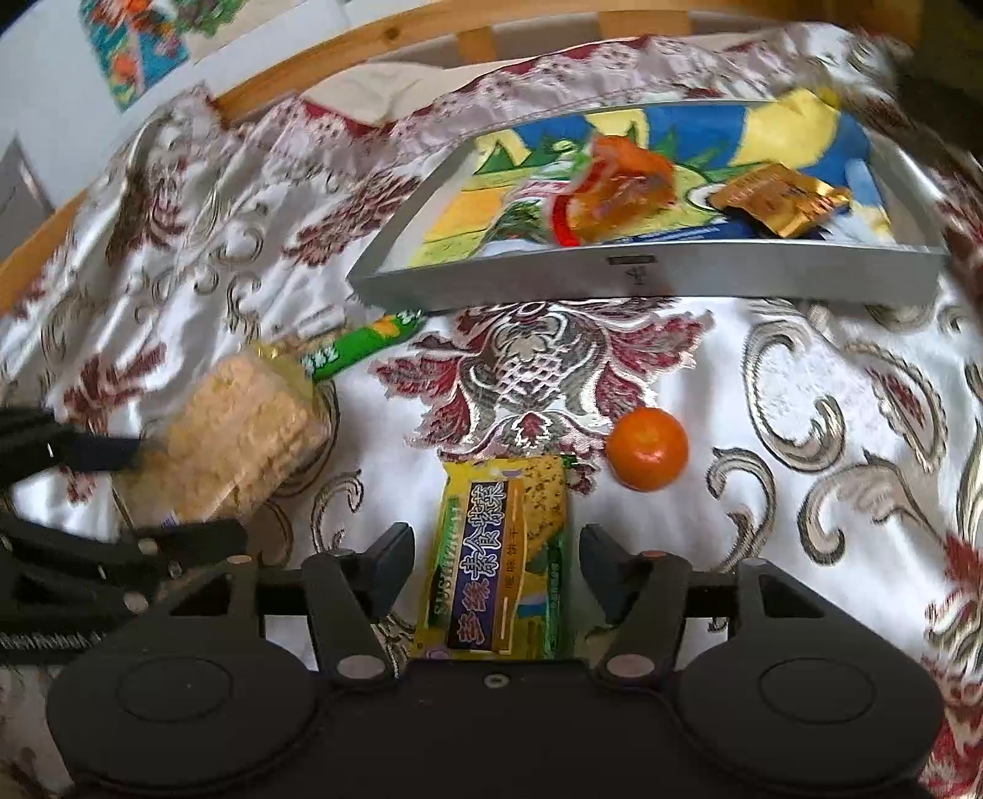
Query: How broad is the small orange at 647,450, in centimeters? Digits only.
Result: 3.4
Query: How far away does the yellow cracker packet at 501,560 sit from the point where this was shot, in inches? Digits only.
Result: 5.3
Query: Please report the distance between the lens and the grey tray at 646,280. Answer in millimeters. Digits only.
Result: 213
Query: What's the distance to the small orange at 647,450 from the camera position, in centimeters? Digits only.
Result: 17.4
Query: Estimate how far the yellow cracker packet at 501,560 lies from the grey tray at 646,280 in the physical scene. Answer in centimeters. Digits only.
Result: 15.5
